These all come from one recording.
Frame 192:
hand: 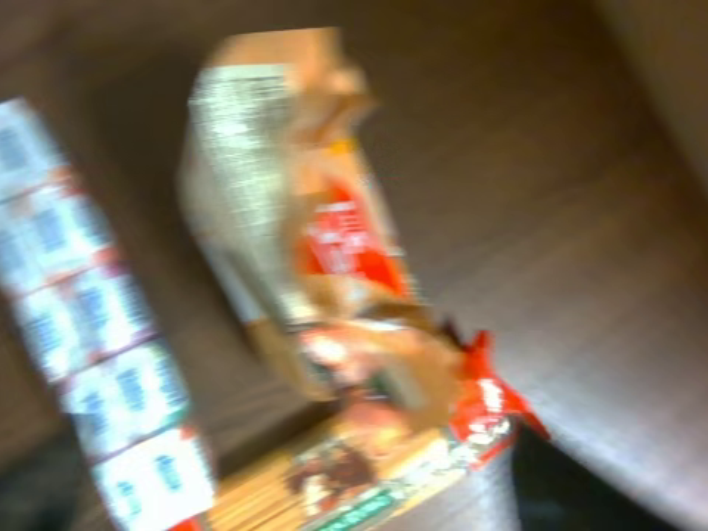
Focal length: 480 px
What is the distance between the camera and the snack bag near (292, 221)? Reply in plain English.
Roughly 20.1 centimeters from the viewpoint.
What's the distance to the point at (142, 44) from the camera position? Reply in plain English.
Looks like 34.5 centimeters.
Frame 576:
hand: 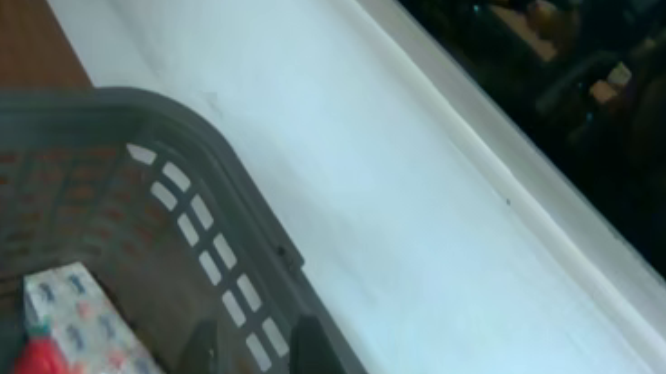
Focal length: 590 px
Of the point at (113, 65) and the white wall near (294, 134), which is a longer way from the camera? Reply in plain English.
That's the point at (113, 65).
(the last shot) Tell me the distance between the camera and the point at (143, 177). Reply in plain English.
Its depth is about 47.1 centimeters.
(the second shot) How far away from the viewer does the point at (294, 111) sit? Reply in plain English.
Looks like 58.5 centimeters.
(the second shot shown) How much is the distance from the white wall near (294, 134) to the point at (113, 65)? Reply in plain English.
About 35.1 centimeters, straight-line.
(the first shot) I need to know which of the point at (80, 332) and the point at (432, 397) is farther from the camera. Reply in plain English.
The point at (80, 332) sits farther back.
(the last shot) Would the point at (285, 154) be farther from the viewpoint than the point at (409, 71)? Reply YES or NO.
YES
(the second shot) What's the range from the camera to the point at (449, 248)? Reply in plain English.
About 50.0 centimeters from the camera.
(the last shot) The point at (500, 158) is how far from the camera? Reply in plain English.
It's 46.8 centimeters away.
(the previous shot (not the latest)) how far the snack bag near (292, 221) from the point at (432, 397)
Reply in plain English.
I get 9.4 centimeters.
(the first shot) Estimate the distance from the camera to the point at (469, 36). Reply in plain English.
About 40.1 centimeters.
